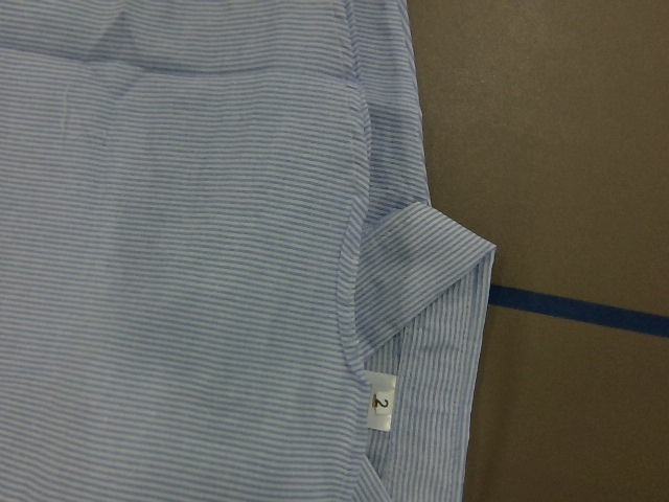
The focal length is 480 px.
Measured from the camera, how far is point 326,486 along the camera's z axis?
0.667 ft

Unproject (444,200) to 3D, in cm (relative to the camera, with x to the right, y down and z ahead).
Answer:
(5.3, -2.4, 23.5)

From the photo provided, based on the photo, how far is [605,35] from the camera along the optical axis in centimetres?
24.4

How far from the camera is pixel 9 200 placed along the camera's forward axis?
0.23m

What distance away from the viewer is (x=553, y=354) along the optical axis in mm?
229

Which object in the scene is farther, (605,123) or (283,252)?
(605,123)

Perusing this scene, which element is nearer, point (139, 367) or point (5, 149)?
point (139, 367)

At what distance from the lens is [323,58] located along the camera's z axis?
8.91 inches

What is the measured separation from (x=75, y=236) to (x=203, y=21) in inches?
4.67

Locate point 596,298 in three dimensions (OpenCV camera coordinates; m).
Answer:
(0.125, 0.024, 0.231)

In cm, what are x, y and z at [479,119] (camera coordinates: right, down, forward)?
(7.1, -6.4, 23.9)

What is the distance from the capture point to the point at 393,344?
225 millimetres

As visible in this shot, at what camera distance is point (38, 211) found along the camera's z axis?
227 mm

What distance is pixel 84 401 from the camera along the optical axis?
20.7 cm

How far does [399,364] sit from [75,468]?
145mm

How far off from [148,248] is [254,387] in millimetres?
77

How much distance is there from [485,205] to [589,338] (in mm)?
80

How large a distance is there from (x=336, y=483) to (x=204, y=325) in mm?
87

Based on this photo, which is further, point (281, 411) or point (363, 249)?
point (363, 249)

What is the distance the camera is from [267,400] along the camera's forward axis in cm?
20.3

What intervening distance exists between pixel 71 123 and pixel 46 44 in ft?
0.14
